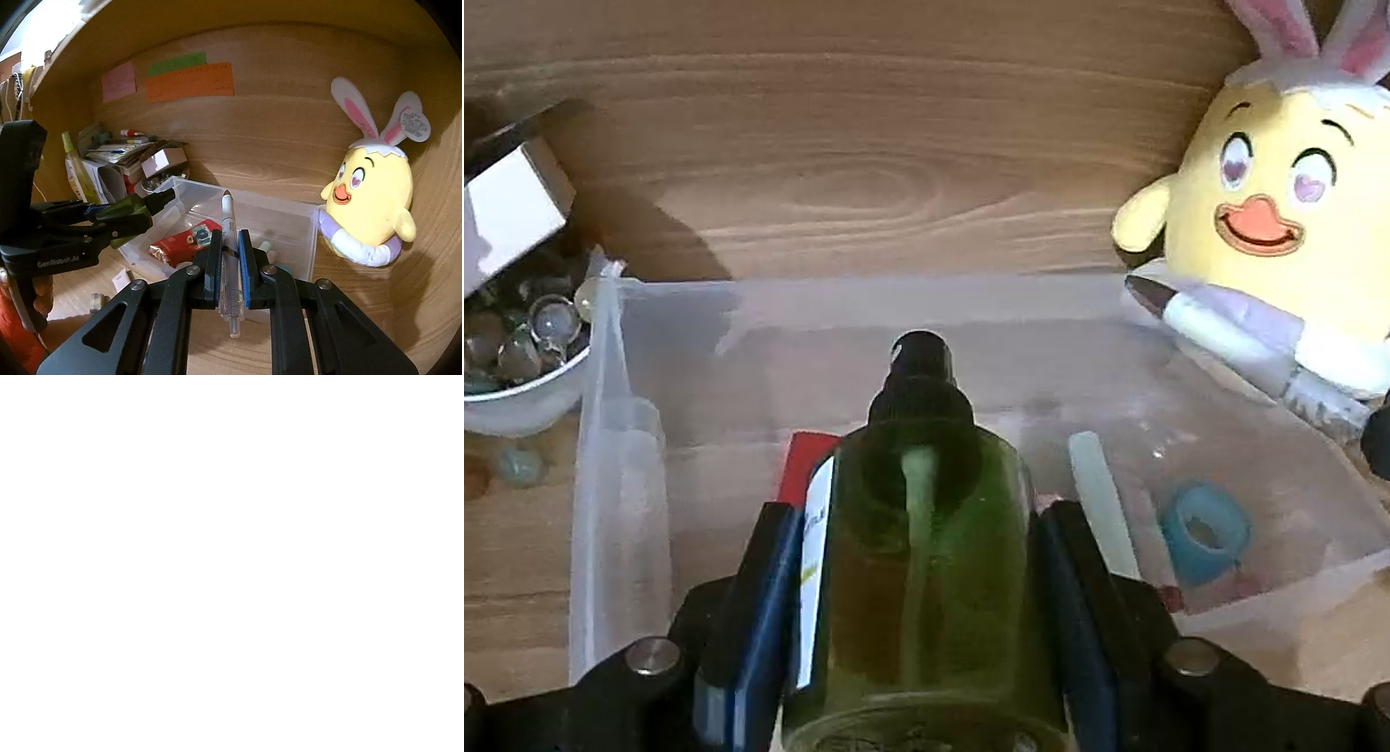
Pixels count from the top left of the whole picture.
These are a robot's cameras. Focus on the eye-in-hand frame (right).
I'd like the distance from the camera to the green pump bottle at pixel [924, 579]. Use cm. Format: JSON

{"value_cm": 9.4}

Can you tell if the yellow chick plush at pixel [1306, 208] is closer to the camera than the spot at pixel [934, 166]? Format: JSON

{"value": true}

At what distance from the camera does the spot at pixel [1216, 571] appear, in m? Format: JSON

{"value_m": 0.269}

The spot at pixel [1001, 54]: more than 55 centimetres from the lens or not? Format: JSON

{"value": false}

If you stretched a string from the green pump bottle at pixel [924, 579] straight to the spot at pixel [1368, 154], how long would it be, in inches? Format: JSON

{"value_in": 11.9}

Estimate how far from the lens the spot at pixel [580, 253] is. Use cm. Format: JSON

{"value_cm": 26.6}

